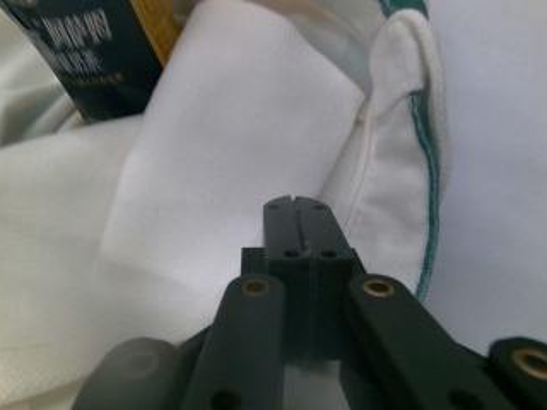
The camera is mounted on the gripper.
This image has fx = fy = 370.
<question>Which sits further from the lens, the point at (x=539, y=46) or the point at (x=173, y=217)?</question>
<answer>the point at (x=539, y=46)</answer>
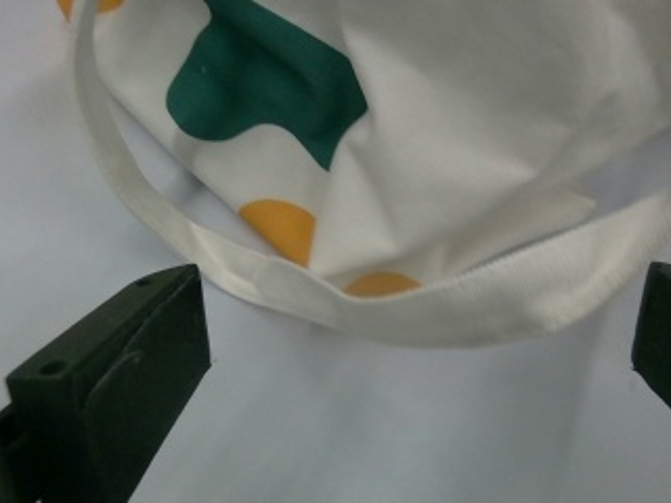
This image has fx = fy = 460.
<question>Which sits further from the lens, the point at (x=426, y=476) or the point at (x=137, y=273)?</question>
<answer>the point at (x=137, y=273)</answer>
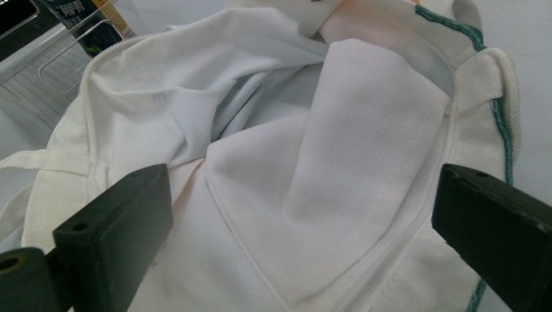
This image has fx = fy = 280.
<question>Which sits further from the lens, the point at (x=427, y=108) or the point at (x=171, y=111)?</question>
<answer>the point at (x=171, y=111)</answer>
